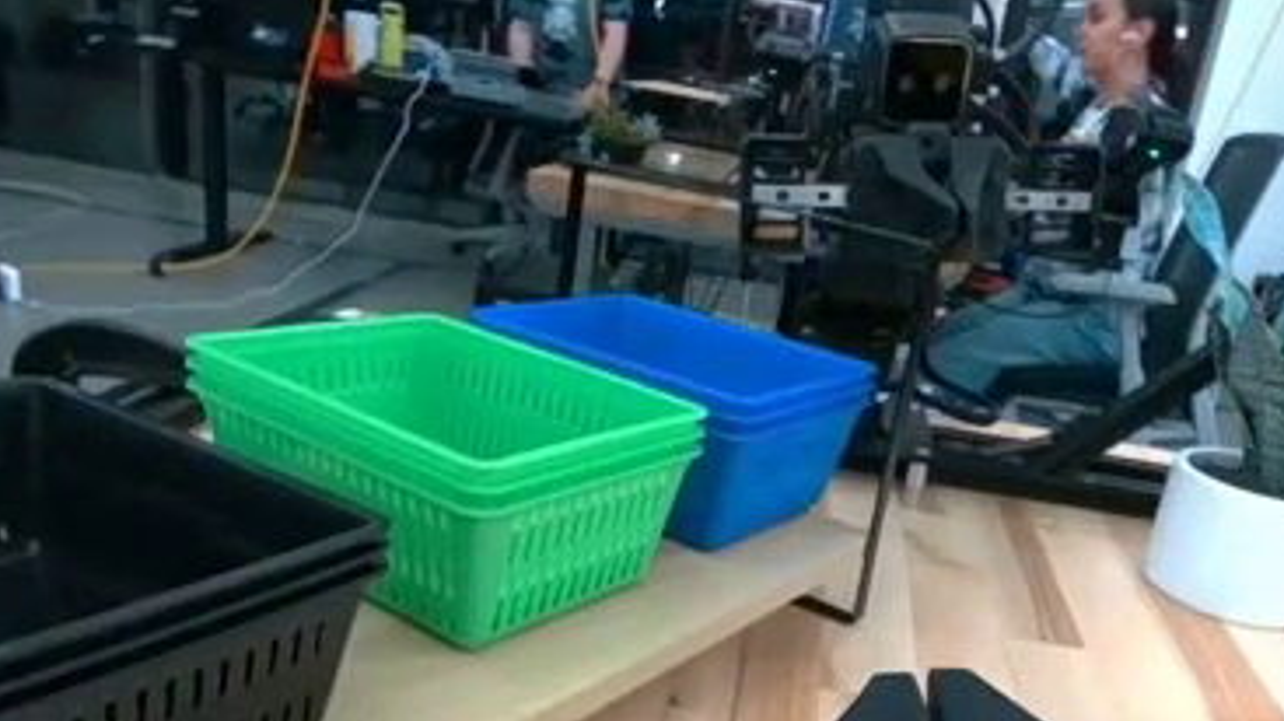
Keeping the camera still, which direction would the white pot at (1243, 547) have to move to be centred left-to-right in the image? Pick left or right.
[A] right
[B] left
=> [B]
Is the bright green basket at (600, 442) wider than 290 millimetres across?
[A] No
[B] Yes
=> [A]
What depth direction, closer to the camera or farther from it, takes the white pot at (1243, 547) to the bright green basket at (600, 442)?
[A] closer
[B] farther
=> [A]
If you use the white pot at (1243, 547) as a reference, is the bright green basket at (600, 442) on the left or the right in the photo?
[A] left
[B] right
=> [A]
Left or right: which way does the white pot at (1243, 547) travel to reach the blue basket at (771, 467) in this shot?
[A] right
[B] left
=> [B]
